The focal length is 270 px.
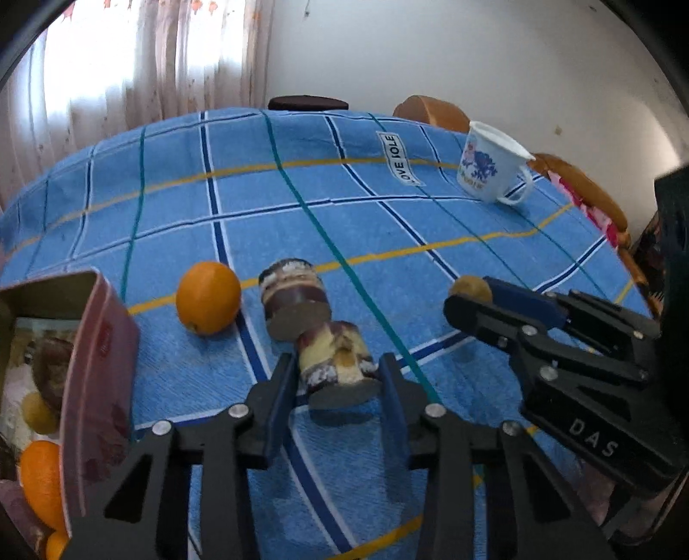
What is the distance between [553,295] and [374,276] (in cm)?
11.7

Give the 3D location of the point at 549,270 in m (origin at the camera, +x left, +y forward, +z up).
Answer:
(-0.246, 0.232, 0.028)

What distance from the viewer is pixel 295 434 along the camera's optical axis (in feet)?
0.34

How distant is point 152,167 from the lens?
0.21 metres

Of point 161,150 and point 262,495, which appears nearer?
point 262,495

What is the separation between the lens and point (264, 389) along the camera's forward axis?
90mm

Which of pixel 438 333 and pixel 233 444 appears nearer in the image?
pixel 233 444

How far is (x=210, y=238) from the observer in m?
0.18

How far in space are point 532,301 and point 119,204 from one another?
0.35 metres

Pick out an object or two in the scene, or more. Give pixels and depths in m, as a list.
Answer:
- jar (336,362): 0.100 m

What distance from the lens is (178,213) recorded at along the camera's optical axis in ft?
0.64

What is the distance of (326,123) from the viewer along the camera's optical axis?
0.27 m

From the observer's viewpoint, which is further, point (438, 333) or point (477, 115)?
point (477, 115)

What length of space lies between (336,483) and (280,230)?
0.17m

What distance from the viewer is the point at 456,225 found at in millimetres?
242

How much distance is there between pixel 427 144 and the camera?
1.067ft

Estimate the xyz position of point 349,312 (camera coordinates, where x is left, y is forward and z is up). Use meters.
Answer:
(-0.007, 0.155, -0.010)

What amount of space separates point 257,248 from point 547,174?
2591 mm
